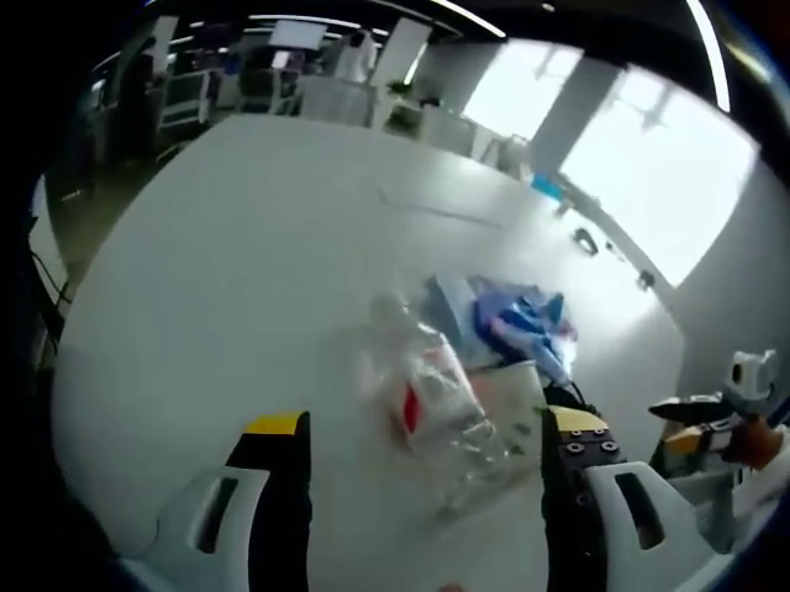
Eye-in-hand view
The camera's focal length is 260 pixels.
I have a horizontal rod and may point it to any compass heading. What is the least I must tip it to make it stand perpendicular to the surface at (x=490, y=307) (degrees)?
88
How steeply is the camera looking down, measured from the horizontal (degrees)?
43
